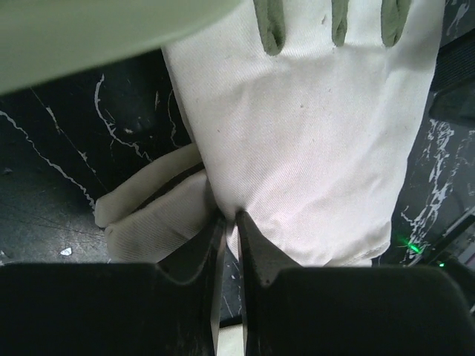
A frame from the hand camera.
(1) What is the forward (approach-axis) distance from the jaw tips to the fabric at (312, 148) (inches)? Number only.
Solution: 0.7
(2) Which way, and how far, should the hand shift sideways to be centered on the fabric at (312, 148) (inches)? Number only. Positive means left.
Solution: -1.5
